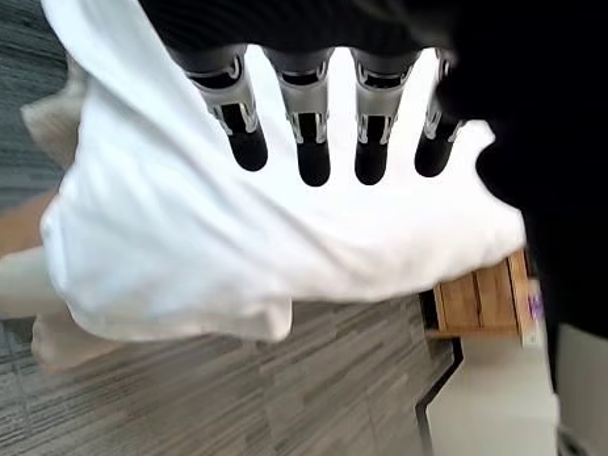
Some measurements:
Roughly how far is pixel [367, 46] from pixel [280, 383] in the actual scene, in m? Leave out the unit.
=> 0.973
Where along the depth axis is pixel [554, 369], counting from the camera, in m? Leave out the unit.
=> 0.068
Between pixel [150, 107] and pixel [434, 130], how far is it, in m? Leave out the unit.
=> 0.173
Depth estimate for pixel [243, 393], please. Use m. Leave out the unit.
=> 0.880
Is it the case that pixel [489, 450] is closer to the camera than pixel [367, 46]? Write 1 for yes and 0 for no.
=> 0
